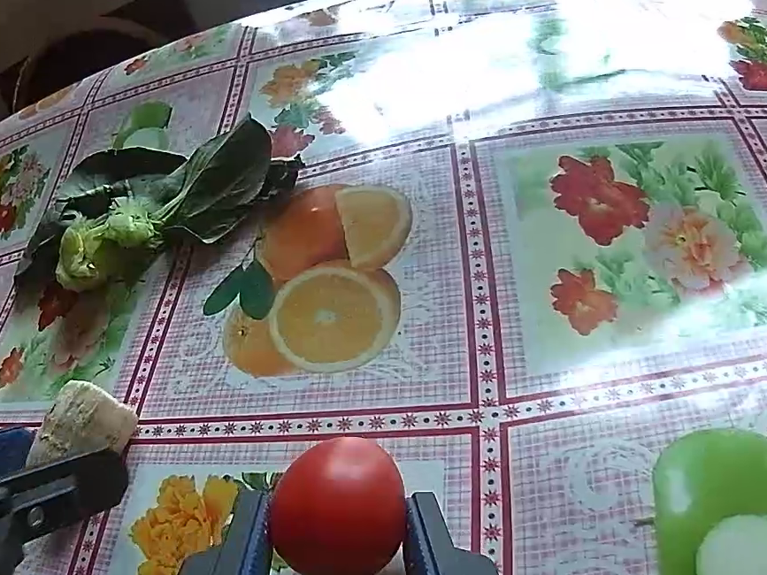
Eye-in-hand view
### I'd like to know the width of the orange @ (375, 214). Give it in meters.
0.026 m.

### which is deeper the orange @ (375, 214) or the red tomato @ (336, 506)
The orange.

